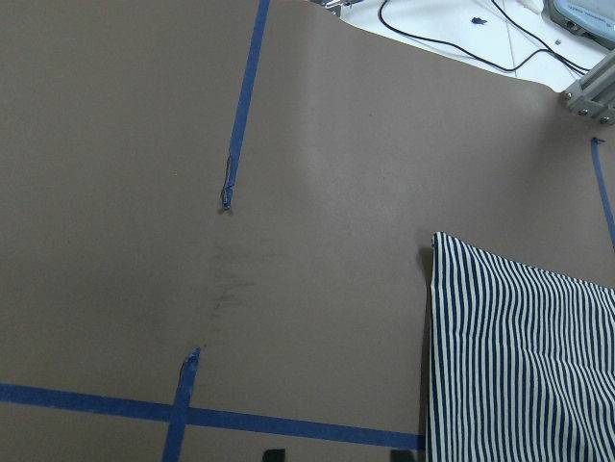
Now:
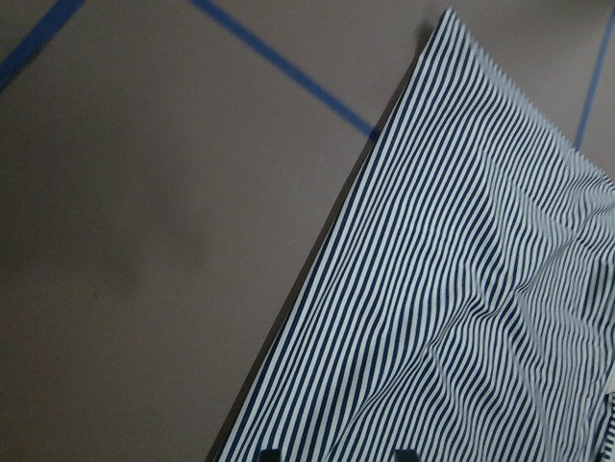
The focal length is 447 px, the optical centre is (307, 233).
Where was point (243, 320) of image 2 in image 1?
out of view
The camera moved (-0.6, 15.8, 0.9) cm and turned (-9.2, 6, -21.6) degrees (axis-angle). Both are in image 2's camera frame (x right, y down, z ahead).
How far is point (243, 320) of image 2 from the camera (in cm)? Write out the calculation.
Same point in image 1: out of view, so can't triangulate
Depth by eye ≈ 29.1 cm
